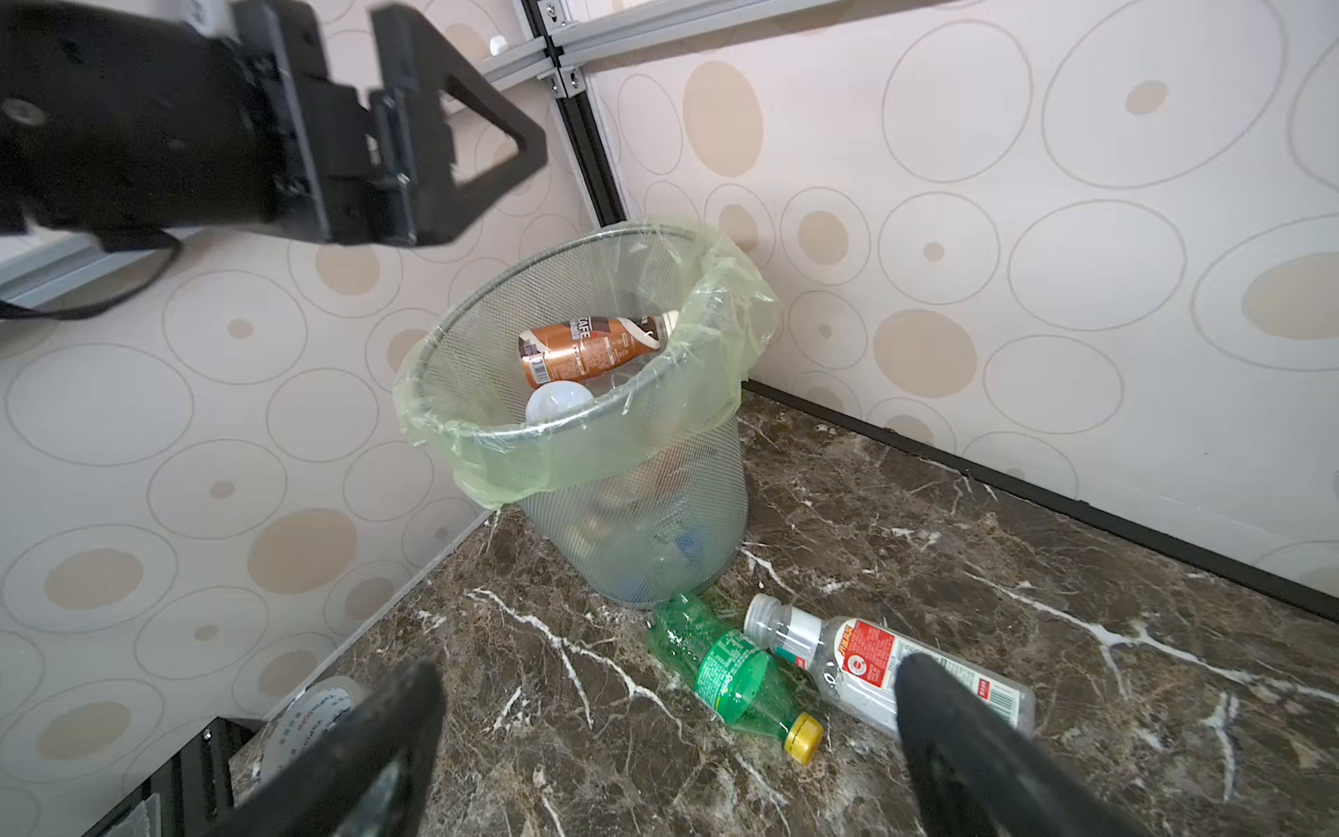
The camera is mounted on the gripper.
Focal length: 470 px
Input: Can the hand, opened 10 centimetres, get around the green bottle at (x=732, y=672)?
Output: Yes.
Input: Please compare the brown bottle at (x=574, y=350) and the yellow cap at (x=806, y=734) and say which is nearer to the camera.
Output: The yellow cap.
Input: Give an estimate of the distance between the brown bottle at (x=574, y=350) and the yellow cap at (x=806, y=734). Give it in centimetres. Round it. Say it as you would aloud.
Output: Thirty-six centimetres.
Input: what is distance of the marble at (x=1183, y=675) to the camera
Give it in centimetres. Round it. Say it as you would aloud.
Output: Thirty-five centimetres.
